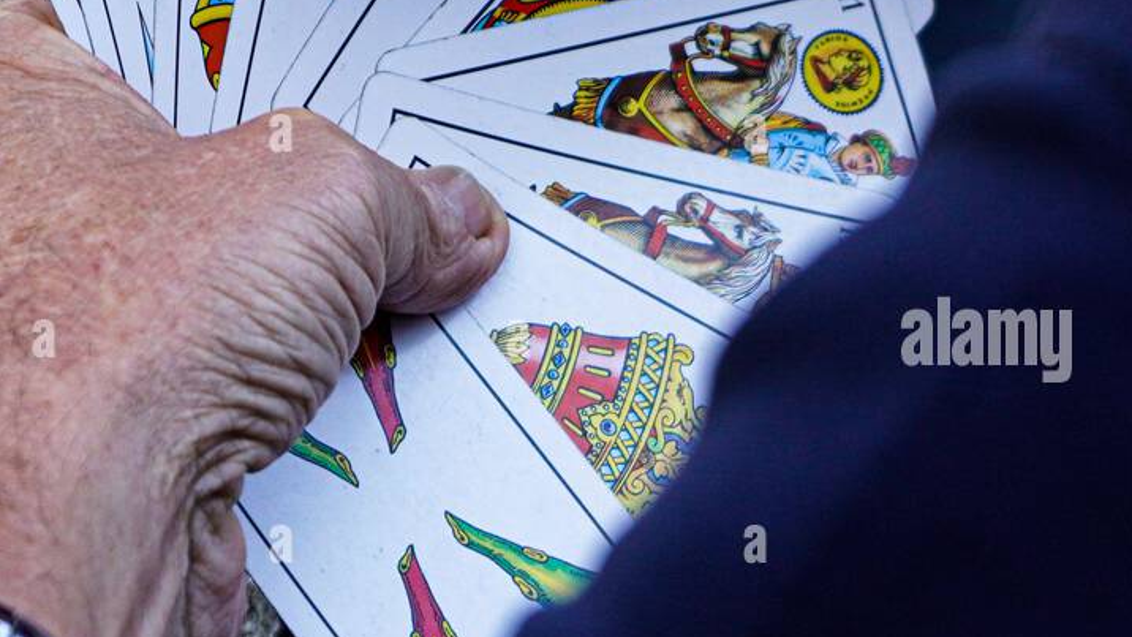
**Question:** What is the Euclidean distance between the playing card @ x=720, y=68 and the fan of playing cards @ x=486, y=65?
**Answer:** 4.1 cm

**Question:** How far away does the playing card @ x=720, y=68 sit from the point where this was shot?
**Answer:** 47.8 cm

